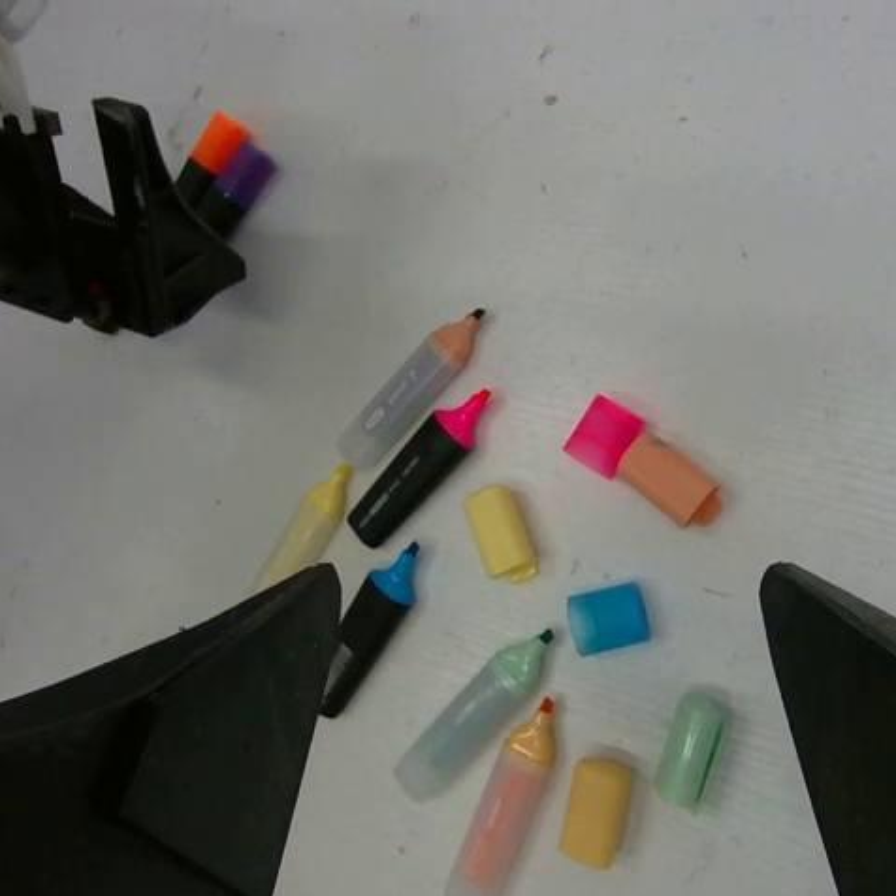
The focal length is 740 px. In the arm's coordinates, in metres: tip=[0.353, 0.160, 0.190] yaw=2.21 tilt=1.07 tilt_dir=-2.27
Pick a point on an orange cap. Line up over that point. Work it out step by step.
Orange cap: pixel (224, 132)
Where the gripper would land: (714, 564)
Offset right in the image: about -0.278 m
Offset up in the image: about 0.254 m
Image right, in the arm's axes = (cos(yaw), sin(yaw)) = (cos(2.21), sin(2.21)) = (-0.597, 0.803)
Image up, in the arm's axes = (-sin(yaw), cos(yaw)) = (-0.803, -0.597)
Move = offset right * image right + offset up * image up = -0.278 * (-0.597, 0.803) + 0.254 * (-0.803, -0.597) = (-0.038, -0.375) m
New position = tip + move = (0.353, 0.160) + (-0.038, -0.375) = (0.315, -0.215) m
Length of the move = sqrt((-0.038)^2 + (-0.375)^2) = 0.377 m
Lined up before moving (within 0.02 m)? 0.377 >= 0.02, so no
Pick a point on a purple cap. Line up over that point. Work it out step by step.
Purple cap: pixel (249, 170)
Where the gripper would land: (714, 564)
Offset right in the image: about -0.258 m
Offset up in the image: about 0.225 m
Image right, in the arm's axes = (cos(yaw), sin(yaw)) = (cos(2.21), sin(2.21)) = (-0.597, 0.803)
Image up, in the arm's axes = (-sin(yaw), cos(yaw)) = (-0.803, -0.597)
Move = offset right * image right + offset up * image up = -0.258 * (-0.597, 0.803) + 0.225 * (-0.803, -0.597) = (-0.027, -0.341) m
New position = tip + move = (0.353, 0.160) + (-0.027, -0.341) = (0.326, -0.181) m
Length of the move = sqrt((-0.027)^2 + (-0.341)^2) = 0.342 m
Lined up before moving (within 0.02 m)? 0.342 >= 0.02, so no
